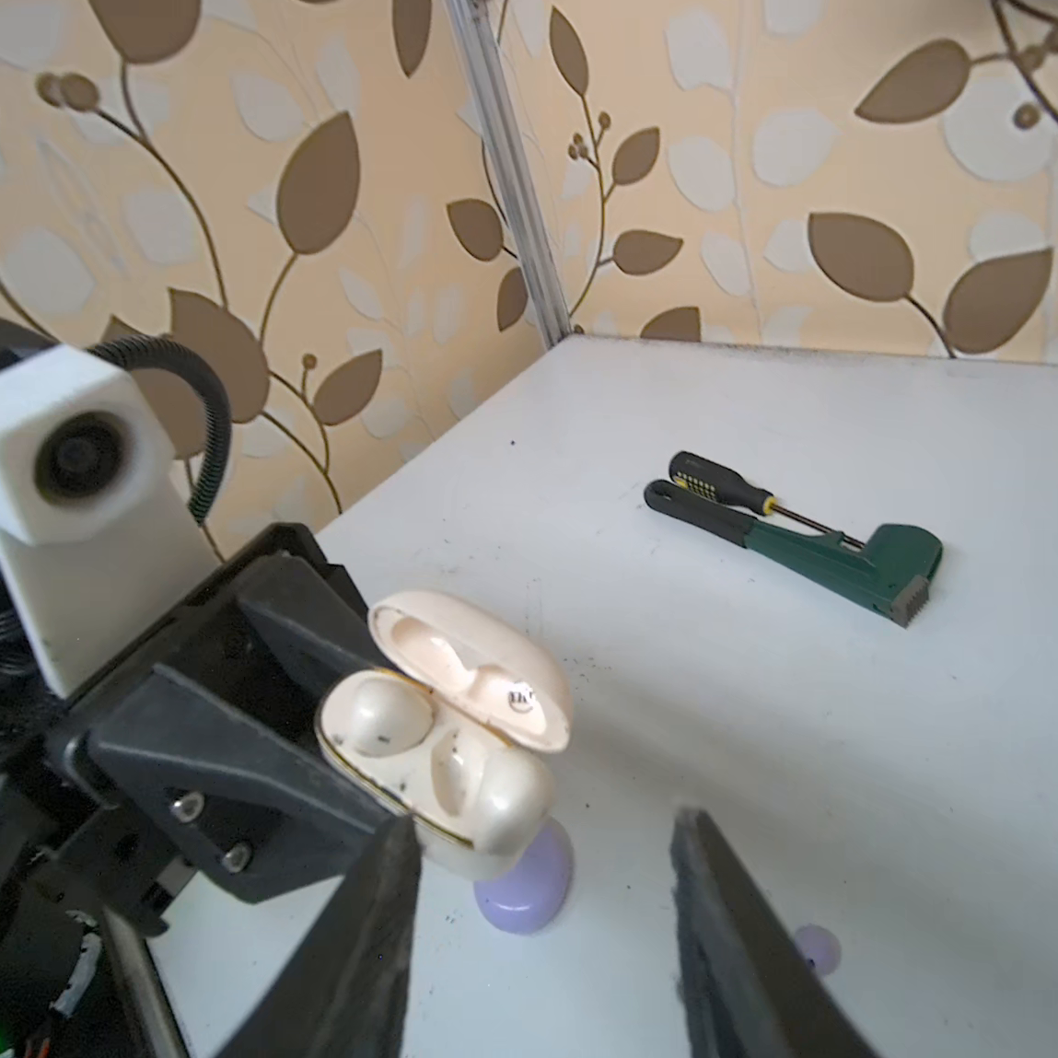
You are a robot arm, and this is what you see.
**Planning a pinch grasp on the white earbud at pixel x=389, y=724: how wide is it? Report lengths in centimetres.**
1.8 cm

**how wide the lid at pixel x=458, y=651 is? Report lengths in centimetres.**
2.2 cm

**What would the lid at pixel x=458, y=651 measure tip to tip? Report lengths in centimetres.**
5.3 cm

